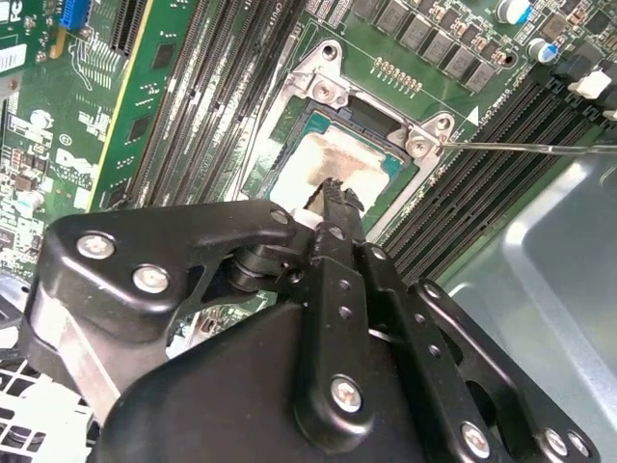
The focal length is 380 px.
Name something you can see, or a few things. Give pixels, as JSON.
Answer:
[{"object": "thin wire locking lever", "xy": [540, 147]}]

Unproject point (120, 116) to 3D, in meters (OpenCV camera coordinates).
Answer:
(-0.062, -0.038, 0.127)

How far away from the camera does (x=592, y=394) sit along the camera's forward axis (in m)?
0.128

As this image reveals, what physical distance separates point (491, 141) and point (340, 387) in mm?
140

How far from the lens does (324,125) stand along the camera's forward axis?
0.156 meters

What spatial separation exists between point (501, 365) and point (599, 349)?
6.2 cm

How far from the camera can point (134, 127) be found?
0.141m

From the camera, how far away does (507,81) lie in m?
0.150

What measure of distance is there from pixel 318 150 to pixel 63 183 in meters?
0.122

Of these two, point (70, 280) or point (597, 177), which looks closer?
point (70, 280)

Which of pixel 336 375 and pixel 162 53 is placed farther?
pixel 162 53

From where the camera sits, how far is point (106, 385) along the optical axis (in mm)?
59

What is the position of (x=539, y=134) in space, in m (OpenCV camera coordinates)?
(0.099, -0.040, 0.161)

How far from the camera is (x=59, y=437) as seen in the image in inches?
8.85

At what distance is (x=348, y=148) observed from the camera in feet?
0.525

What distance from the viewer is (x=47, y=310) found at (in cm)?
6.7

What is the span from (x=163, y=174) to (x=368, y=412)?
14.5cm

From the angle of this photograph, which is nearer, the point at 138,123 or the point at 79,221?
the point at 79,221
